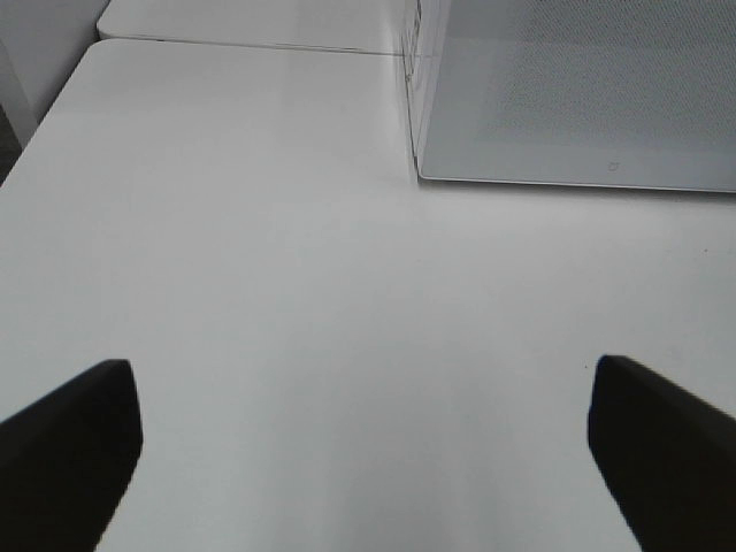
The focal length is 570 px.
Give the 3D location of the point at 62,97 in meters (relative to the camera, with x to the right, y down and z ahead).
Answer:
(-0.319, -0.162, 0.603)

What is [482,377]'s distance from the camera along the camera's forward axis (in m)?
0.40

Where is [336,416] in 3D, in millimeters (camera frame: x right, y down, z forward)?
(-20, 110, 377)

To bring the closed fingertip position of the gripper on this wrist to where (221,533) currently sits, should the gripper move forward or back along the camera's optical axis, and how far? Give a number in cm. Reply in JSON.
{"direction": "forward", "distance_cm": 20.4}

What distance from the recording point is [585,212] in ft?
1.73

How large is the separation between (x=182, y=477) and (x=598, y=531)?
9.83 inches

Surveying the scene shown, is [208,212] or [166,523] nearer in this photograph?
[166,523]

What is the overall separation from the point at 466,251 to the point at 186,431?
261mm

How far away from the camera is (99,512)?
0.10 m

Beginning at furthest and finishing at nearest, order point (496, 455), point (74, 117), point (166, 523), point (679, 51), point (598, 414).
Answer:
1. point (74, 117)
2. point (679, 51)
3. point (496, 455)
4. point (166, 523)
5. point (598, 414)

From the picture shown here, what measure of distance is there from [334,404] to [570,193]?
0.31 metres

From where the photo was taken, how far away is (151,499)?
334 millimetres

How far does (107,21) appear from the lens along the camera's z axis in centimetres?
70.9

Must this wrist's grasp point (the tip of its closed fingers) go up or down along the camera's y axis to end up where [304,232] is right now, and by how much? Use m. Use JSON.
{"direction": "up", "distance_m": 0.048}

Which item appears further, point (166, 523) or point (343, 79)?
point (343, 79)

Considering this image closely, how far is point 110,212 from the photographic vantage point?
1.619ft

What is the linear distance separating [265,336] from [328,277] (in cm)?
7.3

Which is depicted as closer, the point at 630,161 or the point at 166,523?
the point at 166,523

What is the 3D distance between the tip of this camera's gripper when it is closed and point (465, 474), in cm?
26.6

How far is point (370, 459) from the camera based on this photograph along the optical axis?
1.177 feet

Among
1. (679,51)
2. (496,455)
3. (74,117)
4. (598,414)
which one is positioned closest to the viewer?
(598,414)

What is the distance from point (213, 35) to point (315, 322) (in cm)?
45.3

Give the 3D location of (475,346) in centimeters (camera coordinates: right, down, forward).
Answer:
(8.1, 7.1, 42.1)

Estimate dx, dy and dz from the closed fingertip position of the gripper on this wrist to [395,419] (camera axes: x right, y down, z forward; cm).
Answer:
(1.9, 8.0, 25.7)

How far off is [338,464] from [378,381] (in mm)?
64

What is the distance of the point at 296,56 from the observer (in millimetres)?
688

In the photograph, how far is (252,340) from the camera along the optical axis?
41.3 cm
